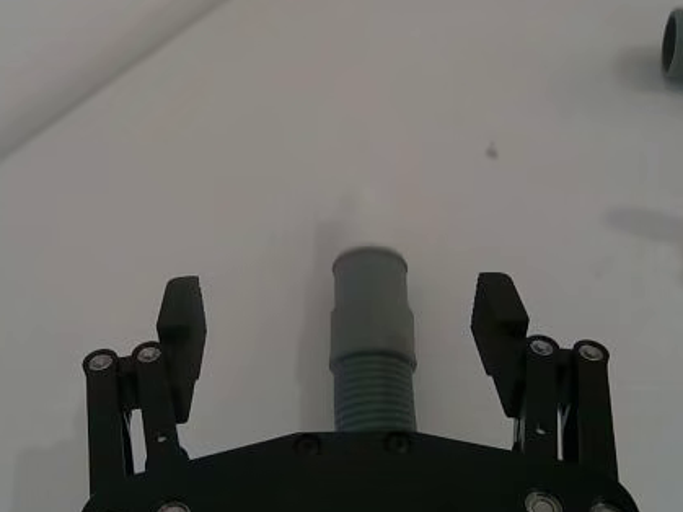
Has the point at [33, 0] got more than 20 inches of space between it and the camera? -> No
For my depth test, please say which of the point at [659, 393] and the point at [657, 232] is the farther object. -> The point at [657, 232]
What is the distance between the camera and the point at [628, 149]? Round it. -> 10 inches
